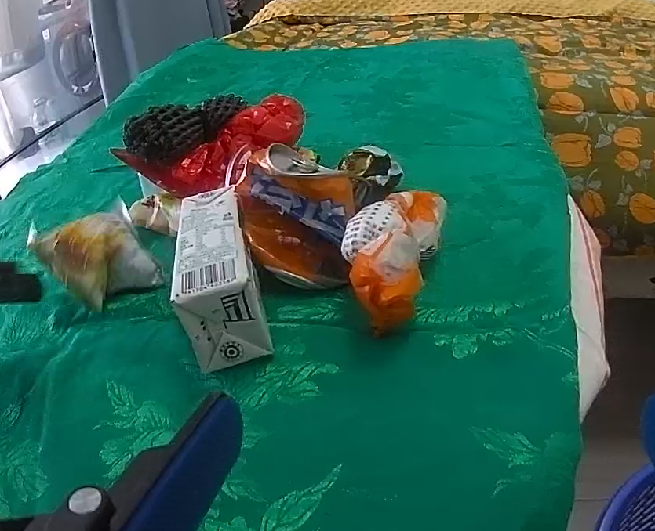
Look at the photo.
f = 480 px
Checking: how far is pixel column 55, row 222 from pixel column 369, row 71? Measure in cm. Tell me briefly. -> Just about 45.5 centimetres.
Checking: how far is pixel column 413, row 292 from pixel column 330, row 57? Measure in cm. Tell me briefly. -> Just about 65.2 centimetres.
Checking: how far is pixel column 39, row 119 from pixel column 558, row 86? Measure in cm. Tell me briefly. -> Just about 309.3 centimetres.
Which sits in front relative to the camera, pixel column 55, row 222 or pixel column 413, row 292? Answer in a sentence. -> Pixel column 413, row 292 sits closer.
Pick the farther one: pixel column 92, row 396 or pixel column 369, row 71. Answer in a sentence. -> Pixel column 369, row 71, it's more distant.
